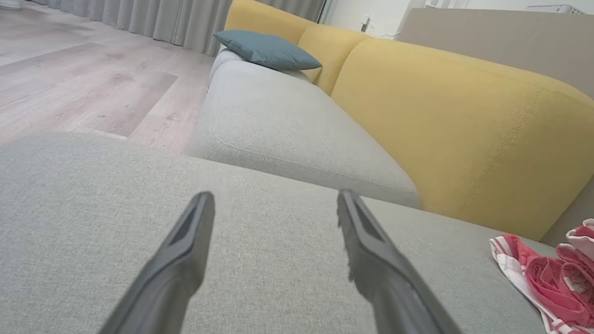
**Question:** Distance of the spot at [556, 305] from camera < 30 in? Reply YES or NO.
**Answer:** YES

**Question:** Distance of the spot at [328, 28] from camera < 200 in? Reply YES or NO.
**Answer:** YES

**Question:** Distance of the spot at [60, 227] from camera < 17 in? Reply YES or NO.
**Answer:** YES

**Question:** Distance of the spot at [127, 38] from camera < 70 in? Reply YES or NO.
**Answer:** NO

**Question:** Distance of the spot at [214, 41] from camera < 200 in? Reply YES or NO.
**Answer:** YES

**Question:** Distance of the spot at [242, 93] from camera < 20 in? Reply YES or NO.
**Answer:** NO

